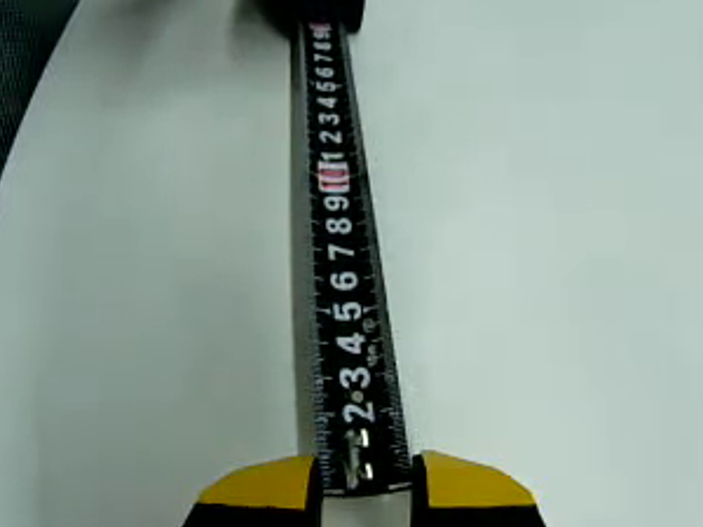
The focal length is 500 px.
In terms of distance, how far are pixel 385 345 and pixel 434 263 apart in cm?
4.6

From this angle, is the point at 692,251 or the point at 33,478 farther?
the point at 692,251

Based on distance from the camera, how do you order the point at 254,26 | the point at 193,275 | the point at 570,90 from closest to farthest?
the point at 193,275 → the point at 570,90 → the point at 254,26

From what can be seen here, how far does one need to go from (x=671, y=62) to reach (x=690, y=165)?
7.5cm

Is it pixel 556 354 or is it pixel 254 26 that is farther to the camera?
pixel 254 26

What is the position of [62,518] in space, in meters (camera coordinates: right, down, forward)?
(-0.096, 0.088, 0.129)

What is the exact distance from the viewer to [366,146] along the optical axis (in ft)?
0.627

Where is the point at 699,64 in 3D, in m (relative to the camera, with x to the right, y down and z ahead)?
(0.195, -0.106, 0.211)

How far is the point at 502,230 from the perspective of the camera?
17.1cm

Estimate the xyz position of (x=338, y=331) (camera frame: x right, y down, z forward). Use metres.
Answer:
(-0.003, 0.018, 0.132)

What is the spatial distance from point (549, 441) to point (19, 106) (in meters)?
0.321

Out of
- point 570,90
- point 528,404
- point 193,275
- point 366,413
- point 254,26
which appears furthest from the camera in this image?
point 254,26

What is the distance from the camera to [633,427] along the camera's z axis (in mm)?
136

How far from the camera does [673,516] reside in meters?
0.121

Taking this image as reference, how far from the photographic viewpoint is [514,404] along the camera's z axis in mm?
144

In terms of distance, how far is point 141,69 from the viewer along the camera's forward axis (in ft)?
0.732

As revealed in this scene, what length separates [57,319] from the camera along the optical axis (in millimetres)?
162

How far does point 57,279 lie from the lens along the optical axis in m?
0.170

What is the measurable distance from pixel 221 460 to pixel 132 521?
38 millimetres

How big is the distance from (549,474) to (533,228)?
8.6cm

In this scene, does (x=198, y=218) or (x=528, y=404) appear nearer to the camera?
(x=528, y=404)

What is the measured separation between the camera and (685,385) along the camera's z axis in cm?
14.0
